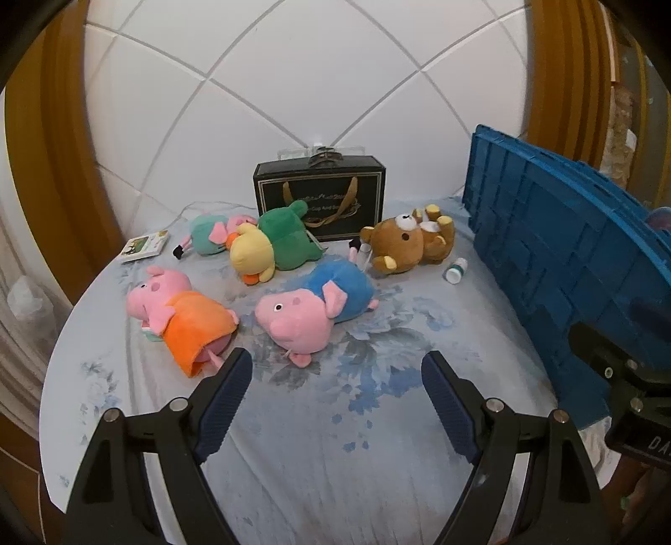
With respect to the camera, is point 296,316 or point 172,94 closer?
point 296,316

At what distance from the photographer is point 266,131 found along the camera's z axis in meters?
0.59

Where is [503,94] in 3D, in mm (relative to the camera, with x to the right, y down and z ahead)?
(562, -619, 535)

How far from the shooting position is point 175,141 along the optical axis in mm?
547

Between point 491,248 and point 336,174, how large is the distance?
0.34m

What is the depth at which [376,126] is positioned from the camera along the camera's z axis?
2.030 feet

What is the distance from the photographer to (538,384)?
0.29 m

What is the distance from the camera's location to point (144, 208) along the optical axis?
2.138 ft

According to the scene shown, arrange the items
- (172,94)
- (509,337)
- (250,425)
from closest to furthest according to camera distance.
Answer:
(250,425), (509,337), (172,94)

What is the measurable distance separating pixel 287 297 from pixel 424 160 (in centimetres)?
62.7

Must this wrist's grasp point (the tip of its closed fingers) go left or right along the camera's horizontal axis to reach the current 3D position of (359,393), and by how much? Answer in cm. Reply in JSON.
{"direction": "right", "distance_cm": 3.6}

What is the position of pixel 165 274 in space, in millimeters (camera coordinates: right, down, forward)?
(-263, -13, 344)

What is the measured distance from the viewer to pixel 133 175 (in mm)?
569

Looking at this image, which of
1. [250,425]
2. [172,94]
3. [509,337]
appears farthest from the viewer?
[172,94]

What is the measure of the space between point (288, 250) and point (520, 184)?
16.57 inches

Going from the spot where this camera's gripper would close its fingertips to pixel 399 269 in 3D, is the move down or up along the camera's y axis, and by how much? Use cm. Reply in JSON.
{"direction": "up", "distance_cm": 6.0}

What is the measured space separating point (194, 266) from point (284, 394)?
381 mm

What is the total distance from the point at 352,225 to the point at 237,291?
28.4 centimetres

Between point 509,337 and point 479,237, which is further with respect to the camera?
point 479,237

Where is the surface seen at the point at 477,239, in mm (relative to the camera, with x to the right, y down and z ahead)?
(318, -96, 500)

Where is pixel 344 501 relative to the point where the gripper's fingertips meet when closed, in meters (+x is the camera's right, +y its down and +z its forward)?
(0.013, 0.211, 0.082)

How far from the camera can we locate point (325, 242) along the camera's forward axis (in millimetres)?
587

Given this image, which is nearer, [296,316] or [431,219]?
[296,316]

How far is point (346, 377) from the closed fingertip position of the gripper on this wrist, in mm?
234

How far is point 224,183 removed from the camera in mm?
666

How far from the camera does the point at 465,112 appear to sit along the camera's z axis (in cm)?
59.2

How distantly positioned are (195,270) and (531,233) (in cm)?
64.8
